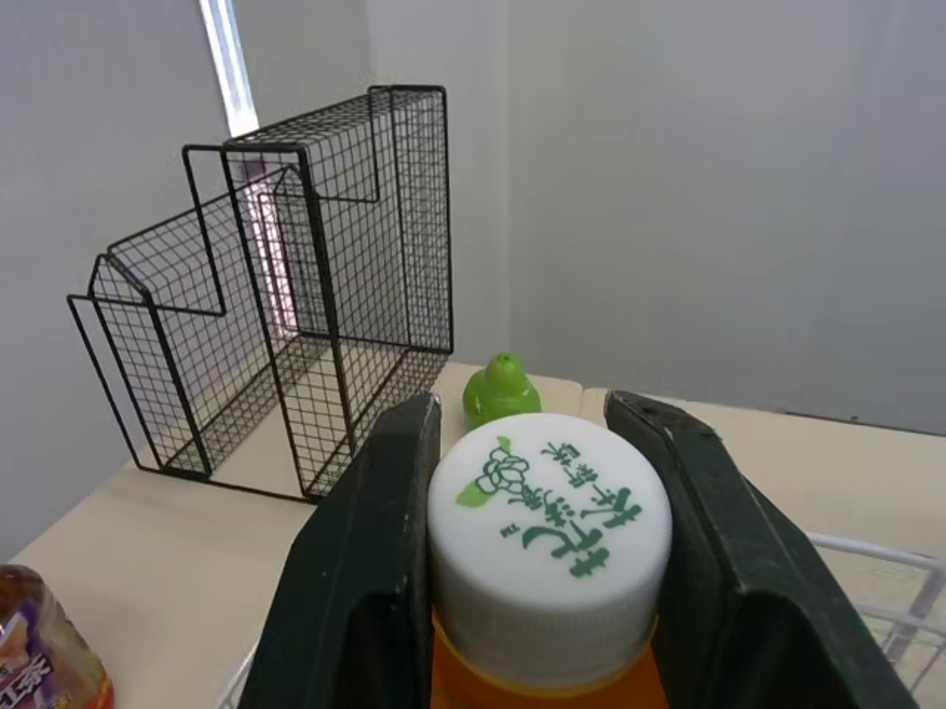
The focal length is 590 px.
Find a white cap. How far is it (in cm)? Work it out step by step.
Position in the image: (550, 510)
Opposite edges: (432, 550), (668, 550)
Span in the image = 668 - 432 = 236 px
Physical span ≈ 2.8 cm
Depth = focal length × physical span / span in the image = 590 × 2.8 / 236 = 7.0 cm
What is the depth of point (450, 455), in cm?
7.9
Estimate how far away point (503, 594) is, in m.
0.063
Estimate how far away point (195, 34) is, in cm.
71.0
